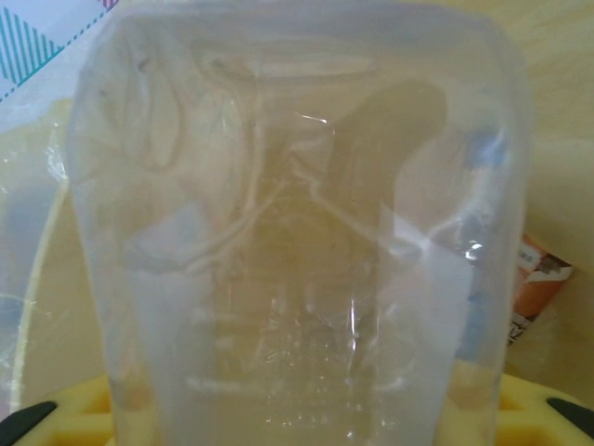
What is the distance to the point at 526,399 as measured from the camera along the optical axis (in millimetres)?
62

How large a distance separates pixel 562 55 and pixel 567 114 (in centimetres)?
3.9

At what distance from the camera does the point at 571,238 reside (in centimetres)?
23.4

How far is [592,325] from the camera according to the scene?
0.852ft

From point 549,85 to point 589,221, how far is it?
0.098m

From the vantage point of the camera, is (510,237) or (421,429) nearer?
(421,429)

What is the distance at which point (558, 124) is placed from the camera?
0.602ft

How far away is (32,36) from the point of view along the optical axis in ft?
1.607

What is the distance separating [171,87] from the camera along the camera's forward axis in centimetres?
20.3

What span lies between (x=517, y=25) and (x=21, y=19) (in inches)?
22.75

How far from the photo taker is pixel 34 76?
1.688 feet

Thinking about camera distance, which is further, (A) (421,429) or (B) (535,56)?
(B) (535,56)

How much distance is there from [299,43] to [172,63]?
74 millimetres

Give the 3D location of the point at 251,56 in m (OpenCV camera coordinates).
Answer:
(-0.023, -0.096, 0.207)

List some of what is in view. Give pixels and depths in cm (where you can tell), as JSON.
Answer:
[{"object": "clear bottle", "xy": [297, 232]}, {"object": "bin", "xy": [557, 139], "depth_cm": 19.2}, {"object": "orange-labelled bottle", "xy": [541, 288]}]

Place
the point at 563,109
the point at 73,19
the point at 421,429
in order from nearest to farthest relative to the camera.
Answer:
the point at 421,429
the point at 563,109
the point at 73,19

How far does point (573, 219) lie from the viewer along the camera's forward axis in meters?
0.223

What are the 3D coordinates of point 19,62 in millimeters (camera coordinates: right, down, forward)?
(-384, -227, 509)
